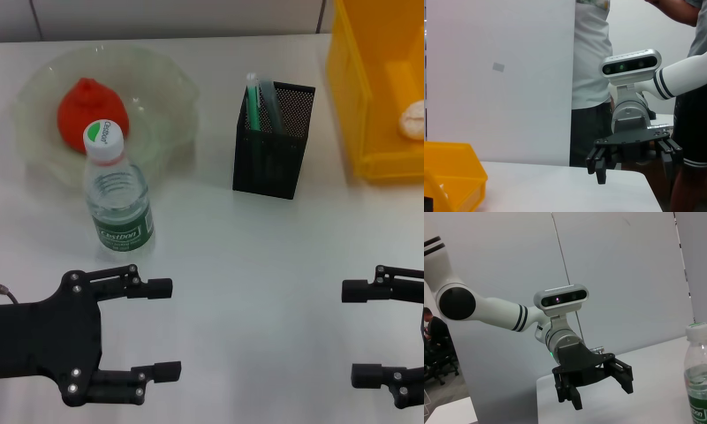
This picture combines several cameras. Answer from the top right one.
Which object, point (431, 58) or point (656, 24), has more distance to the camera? point (656, 24)
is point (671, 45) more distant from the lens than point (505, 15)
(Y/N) Y
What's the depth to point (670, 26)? 264.5cm
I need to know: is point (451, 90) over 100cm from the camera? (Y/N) N
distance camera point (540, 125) 83.3cm
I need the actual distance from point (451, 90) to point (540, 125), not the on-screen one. 26.4cm
